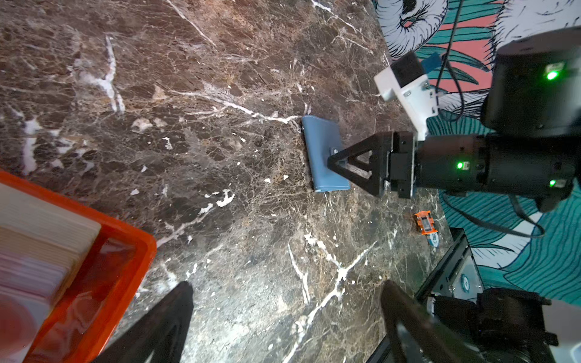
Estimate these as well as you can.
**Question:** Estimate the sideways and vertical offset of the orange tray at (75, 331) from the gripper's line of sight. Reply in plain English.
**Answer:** Slide 139 mm to the left and 62 mm down.

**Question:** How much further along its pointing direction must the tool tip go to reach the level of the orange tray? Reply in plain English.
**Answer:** Roughly 18 mm ahead of the tips.

